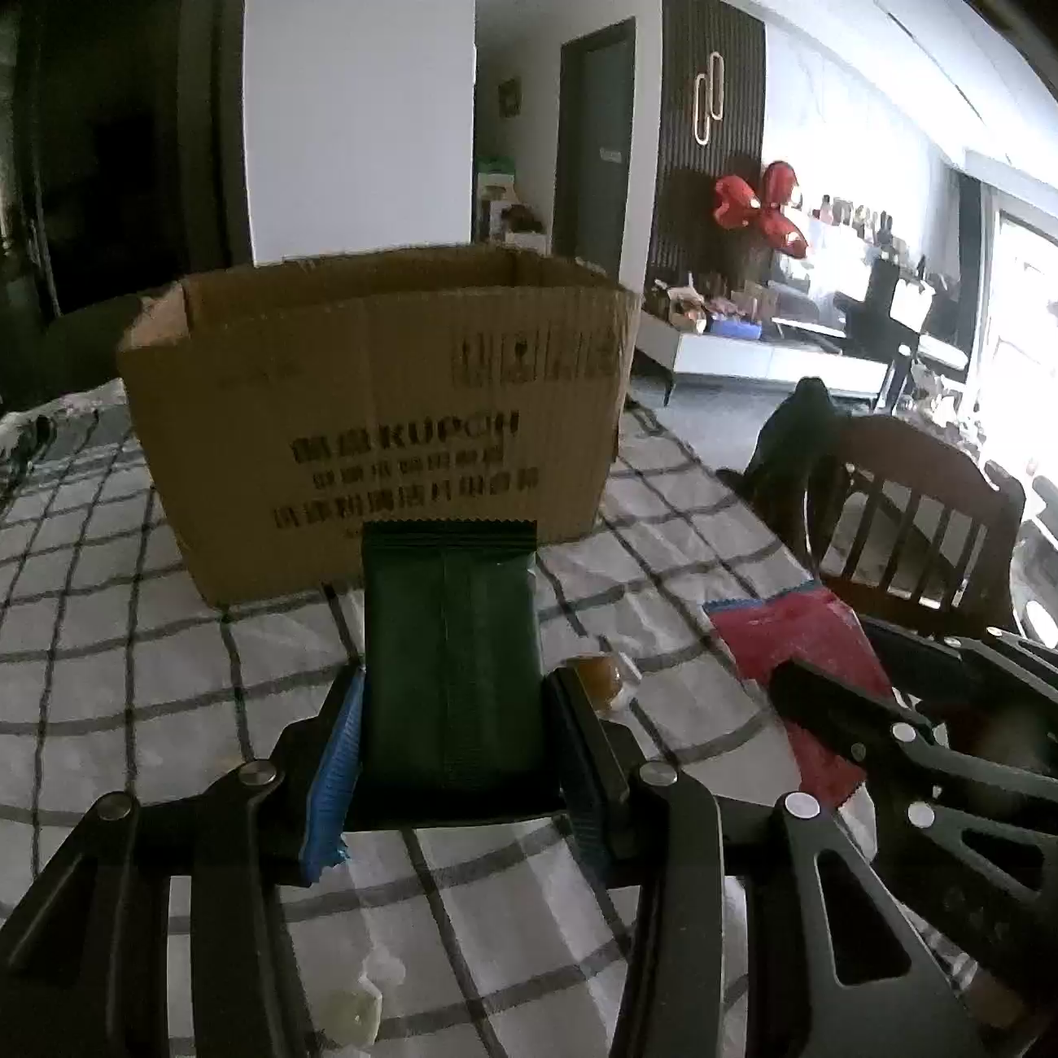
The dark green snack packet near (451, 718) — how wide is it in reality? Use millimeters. 42 millimeters
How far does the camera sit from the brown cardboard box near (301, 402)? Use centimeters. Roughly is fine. 19 centimeters
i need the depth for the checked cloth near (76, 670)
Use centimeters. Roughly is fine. 21 centimeters
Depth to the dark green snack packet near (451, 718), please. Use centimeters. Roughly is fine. 11 centimeters
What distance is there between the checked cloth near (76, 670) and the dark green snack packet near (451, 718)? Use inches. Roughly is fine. 9 inches
